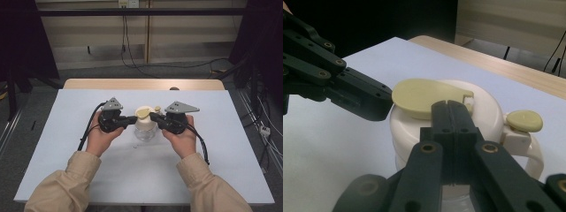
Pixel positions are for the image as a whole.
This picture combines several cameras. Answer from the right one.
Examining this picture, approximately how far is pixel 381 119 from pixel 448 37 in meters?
1.358

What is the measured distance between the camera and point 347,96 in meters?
0.128

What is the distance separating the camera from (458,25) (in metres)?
1.637

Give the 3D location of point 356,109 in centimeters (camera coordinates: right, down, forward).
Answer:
(-4.7, 0.2, 13.4)

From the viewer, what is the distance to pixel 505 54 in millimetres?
1604

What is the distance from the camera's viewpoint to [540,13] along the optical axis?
1.179 metres

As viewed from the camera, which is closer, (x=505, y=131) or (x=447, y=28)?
(x=505, y=131)

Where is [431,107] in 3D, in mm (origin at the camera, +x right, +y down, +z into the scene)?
(4, 1, 97)

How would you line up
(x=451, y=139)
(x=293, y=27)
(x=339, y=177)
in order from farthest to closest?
(x=339, y=177) > (x=293, y=27) > (x=451, y=139)

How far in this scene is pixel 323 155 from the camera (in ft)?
0.823

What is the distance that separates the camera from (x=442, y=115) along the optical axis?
0.294ft

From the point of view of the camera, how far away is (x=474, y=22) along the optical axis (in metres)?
1.525

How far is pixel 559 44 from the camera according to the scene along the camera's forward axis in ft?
3.908

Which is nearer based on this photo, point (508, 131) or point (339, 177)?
point (508, 131)

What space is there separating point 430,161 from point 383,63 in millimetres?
410

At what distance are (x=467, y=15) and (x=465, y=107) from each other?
5.402 feet

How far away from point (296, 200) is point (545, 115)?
33.1cm
